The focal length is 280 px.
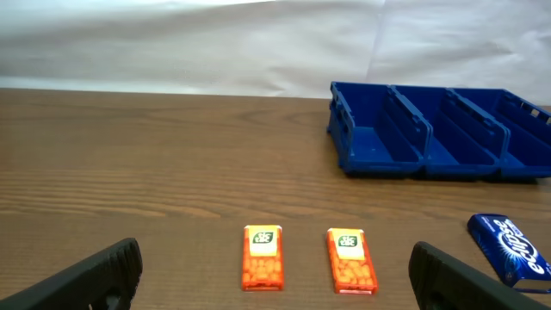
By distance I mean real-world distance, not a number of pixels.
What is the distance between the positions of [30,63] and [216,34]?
0.392 meters

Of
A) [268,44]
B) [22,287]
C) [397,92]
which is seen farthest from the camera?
[268,44]

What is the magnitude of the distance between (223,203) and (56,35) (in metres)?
0.504

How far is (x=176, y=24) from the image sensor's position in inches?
20.55

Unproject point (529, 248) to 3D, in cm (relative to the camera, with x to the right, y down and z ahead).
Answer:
(24.9, 8.9, 26.5)

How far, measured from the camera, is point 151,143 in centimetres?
43.7

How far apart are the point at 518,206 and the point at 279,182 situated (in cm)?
30.5

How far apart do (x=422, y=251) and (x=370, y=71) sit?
1.797 feet

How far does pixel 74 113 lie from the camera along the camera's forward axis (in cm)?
50.9

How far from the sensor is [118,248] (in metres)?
0.088

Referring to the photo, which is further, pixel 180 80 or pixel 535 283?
pixel 180 80

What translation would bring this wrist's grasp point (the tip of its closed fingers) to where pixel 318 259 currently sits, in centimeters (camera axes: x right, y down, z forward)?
(4.8, 6.7, 18.0)

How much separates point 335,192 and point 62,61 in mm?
597

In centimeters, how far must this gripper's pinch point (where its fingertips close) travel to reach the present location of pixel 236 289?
17.5

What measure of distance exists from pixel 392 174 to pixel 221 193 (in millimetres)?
231

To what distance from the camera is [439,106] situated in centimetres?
47.0

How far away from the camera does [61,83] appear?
0.590 m

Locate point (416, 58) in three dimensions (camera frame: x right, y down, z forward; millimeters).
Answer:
(295, -196, 556)

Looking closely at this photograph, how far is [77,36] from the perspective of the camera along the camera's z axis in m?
0.537

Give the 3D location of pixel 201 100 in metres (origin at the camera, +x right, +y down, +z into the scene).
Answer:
(-0.139, -0.114, 0.574)

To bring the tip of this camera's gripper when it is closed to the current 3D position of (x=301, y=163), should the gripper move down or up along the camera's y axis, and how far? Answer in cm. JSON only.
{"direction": "up", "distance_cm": 2.5}

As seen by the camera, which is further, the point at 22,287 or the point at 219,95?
the point at 219,95

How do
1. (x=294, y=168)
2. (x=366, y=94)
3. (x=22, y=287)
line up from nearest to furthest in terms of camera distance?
(x=22, y=287), (x=294, y=168), (x=366, y=94)

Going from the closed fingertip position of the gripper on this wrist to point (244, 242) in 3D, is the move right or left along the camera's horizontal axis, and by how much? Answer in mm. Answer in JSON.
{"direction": "left", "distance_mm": 25}

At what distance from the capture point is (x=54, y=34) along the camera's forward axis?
53.6 centimetres

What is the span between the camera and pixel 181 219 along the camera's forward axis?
312mm

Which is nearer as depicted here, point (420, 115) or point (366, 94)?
point (420, 115)
